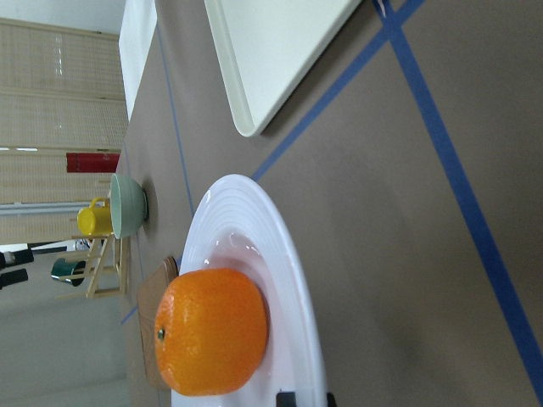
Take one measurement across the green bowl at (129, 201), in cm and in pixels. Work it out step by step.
Actual size ≈ 11.8 cm
Opposite edges: (129, 177), (129, 235)
Apparent size = 235 - 177 = 58 px
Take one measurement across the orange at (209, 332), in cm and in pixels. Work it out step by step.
Actual size ≈ 5.8 cm
Opposite edges: (155, 332), (267, 332)
Apparent size = 267 - 155 = 112 px
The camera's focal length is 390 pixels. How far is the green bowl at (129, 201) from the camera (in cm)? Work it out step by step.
Depth = focal length · actual size / apparent size = 390 · 11.8 / 58 = 79.3 cm
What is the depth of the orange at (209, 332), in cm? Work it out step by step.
Depth = focal length · actual size / apparent size = 390 · 5.8 / 112 = 20.2 cm
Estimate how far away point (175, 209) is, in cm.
64.1
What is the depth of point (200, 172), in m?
0.529
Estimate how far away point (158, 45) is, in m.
0.681
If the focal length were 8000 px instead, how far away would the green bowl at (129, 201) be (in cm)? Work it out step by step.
Depth = focal length · actual size / apparent size = 8000 · 11.8 / 58 = 1627.6 cm
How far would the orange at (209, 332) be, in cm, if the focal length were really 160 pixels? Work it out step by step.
Depth = focal length · actual size / apparent size = 160 · 5.8 / 112 = 8.3 cm
